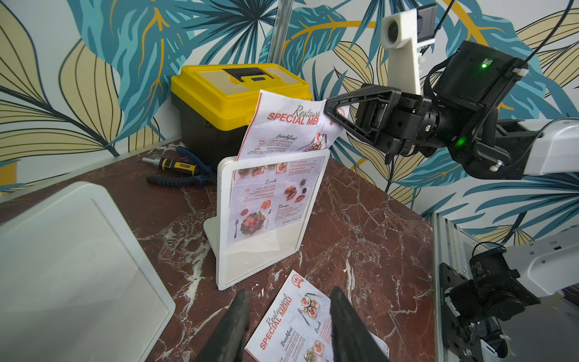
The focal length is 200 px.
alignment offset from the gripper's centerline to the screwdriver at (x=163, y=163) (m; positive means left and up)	(+0.27, -0.08)
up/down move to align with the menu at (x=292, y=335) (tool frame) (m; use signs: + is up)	-0.26
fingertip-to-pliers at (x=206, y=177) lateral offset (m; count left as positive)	+0.18
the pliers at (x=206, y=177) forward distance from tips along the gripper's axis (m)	0.34
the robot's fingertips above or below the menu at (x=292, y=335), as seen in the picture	above
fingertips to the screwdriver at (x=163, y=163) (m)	0.44
